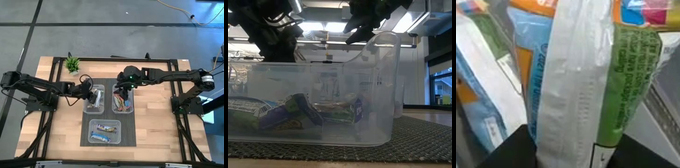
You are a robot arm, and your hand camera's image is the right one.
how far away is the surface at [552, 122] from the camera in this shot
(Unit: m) 0.085 m
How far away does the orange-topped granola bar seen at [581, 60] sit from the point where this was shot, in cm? 8.1 cm
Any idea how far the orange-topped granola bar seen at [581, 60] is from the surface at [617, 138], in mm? 20 mm
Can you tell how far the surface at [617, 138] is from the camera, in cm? 8.6 cm
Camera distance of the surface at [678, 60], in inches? 9.7 in
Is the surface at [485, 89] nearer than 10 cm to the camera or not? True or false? false
